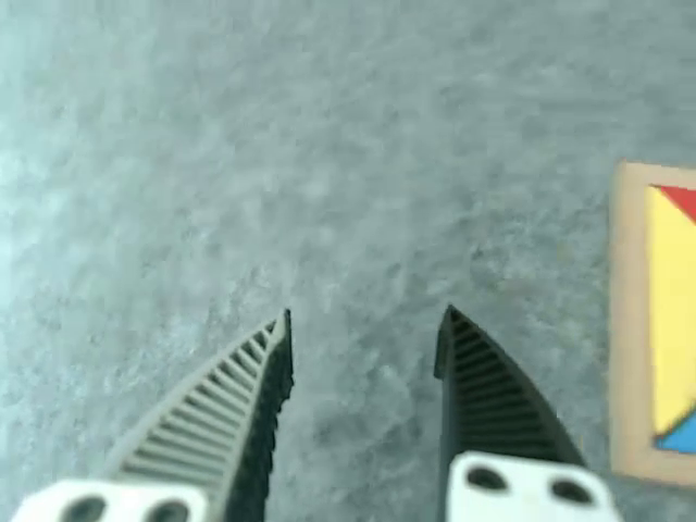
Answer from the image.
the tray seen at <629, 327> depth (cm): 17.3
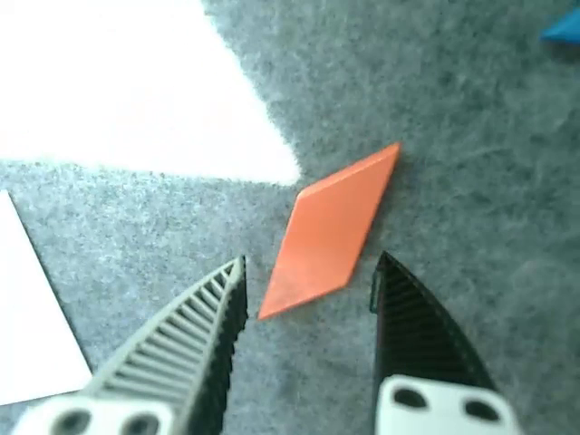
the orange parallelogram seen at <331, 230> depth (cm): 12.4
